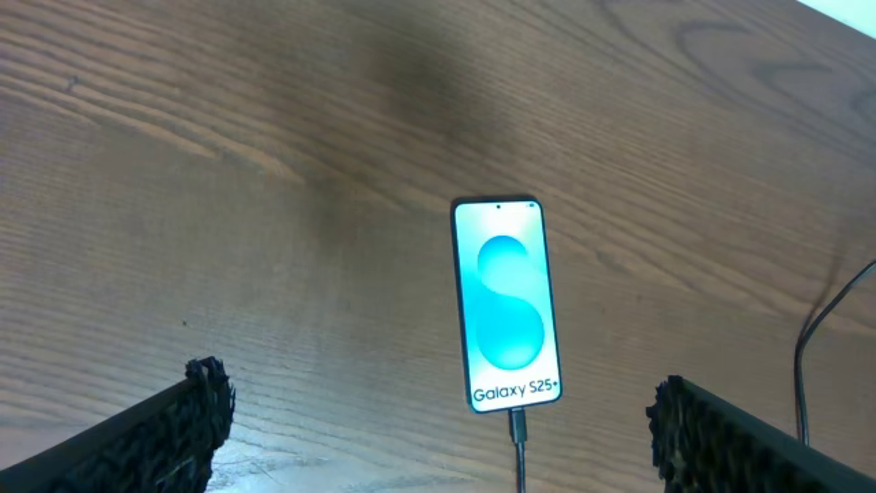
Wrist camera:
the phone span across (meters) = 0.075
the phone length estimate (meters) = 0.159
